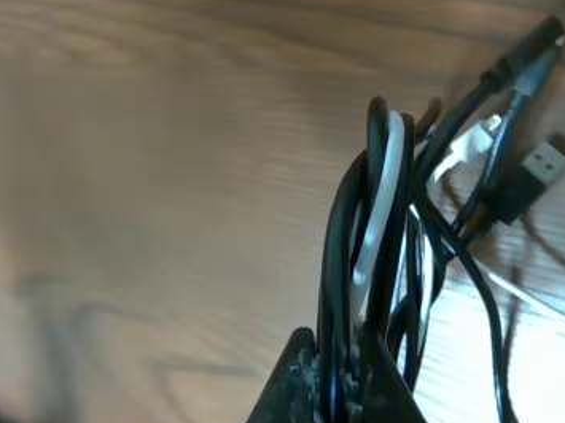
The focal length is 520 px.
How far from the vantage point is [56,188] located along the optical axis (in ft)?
1.45

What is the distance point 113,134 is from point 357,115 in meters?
0.20

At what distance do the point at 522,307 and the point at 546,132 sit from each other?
0.07 m

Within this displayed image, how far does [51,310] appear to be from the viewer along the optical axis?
479mm

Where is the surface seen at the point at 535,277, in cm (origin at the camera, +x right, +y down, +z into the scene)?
(10.2, 2.7, 20.3)

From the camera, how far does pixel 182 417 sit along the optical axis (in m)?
0.38

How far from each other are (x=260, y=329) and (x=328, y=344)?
233mm

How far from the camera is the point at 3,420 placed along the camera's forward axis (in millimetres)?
590

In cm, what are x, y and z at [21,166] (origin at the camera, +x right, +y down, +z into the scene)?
(-23.2, -4.1, 47.7)

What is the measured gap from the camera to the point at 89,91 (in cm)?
38.9

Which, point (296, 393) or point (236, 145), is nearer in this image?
point (296, 393)

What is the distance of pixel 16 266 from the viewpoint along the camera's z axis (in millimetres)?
511

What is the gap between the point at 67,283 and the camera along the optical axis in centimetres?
45.2

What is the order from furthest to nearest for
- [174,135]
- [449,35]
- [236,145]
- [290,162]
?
[174,135]
[236,145]
[290,162]
[449,35]

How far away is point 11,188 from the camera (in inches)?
19.50

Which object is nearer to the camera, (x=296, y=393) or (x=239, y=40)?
(x=296, y=393)

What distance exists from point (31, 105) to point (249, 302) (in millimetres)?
278

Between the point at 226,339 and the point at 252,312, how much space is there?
3.3 cm

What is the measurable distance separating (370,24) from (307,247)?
0.12m

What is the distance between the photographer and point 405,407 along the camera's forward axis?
64mm

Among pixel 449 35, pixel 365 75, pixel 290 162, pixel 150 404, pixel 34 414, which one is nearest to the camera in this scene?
pixel 449 35

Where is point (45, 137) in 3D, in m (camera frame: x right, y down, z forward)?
(-0.197, -0.062, 0.443)

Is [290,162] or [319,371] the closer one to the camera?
[319,371]
